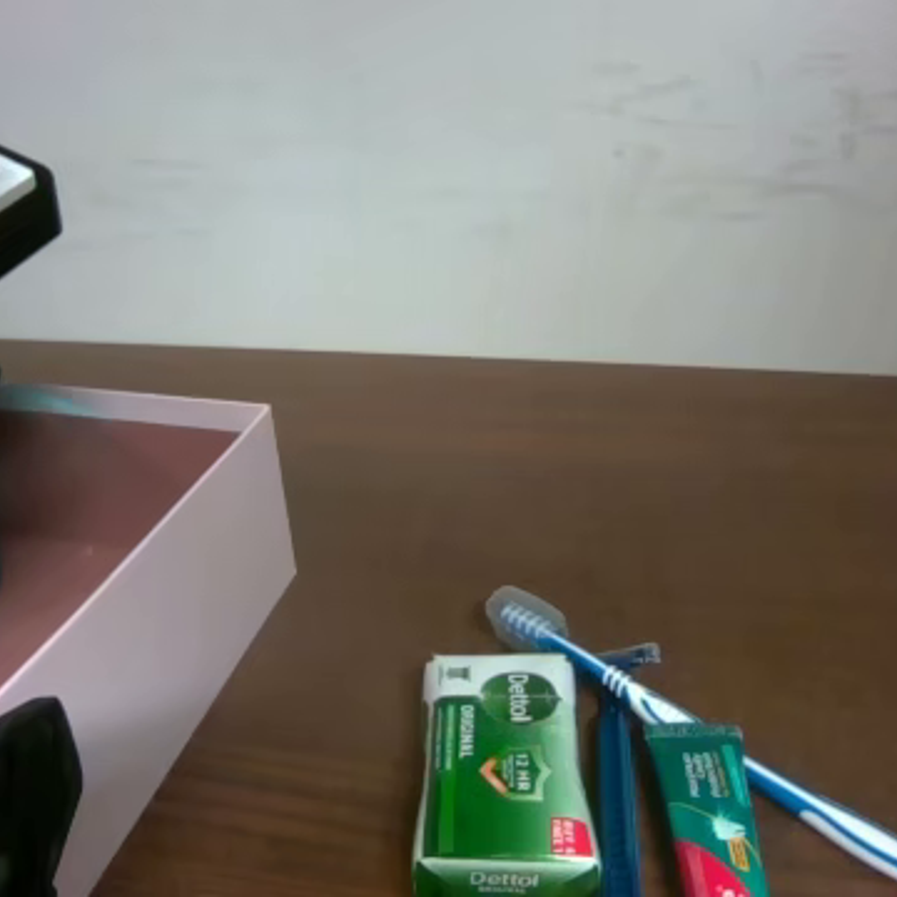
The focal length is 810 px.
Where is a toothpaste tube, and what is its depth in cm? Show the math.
Position in the image: (696, 748)
Edge pixels: (669, 817), (751, 803)
Apparent span = sqrt((751 - 669)^2 + (817 - 803)^2) = 83 px
Actual span: about 2.7 cm
Depth = focal length * actual span / apparent span = 810 * 2.7 / 83 = 26.3 cm
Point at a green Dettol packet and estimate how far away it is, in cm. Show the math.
Position in the image: (507, 843)
Edge pixels: (424, 776), (579, 776)
Apparent span = 579 - 424 = 155 px
Actual span: about 4.9 cm
Depth = focal length * actual span / apparent span = 810 * 4.9 / 155 = 25.6 cm
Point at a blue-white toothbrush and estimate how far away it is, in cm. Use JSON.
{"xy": [529, 624], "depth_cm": 33.3}
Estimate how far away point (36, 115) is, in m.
0.594
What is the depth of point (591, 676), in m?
0.316
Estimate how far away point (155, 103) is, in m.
0.578
